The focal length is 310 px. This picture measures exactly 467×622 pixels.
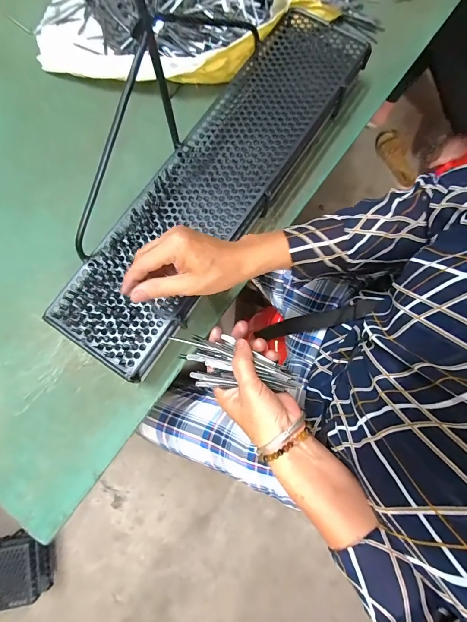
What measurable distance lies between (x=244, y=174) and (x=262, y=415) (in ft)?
1.067

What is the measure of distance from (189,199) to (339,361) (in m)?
0.293

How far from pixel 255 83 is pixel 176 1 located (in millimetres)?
219

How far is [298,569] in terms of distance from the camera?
940mm

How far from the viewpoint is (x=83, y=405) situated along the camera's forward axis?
1.418 ft

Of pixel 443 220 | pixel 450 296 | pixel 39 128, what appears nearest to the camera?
pixel 450 296

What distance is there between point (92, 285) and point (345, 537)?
38.3 cm

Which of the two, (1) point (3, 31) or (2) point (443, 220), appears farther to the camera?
(1) point (3, 31)

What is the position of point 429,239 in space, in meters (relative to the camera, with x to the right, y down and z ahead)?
(0.197, -0.072, 0.315)

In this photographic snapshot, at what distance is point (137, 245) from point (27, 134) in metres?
0.337

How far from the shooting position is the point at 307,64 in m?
0.472

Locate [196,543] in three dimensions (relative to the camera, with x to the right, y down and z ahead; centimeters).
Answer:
(-11.4, 70.8, 94.5)

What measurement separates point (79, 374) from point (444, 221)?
47.6cm

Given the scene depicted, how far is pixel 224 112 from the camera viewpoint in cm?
46.1

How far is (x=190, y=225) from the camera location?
0.422m

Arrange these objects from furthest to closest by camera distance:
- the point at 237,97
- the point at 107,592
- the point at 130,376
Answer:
the point at 107,592, the point at 237,97, the point at 130,376

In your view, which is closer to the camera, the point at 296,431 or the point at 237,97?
the point at 296,431

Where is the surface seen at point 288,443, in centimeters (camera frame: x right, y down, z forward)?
(5.1, 12.2, 28.7)

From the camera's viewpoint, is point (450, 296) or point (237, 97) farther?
point (237, 97)

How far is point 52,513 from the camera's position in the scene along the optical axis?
39.7 cm

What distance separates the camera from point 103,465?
411 millimetres

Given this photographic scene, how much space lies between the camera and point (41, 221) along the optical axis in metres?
0.492

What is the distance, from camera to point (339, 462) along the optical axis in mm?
308
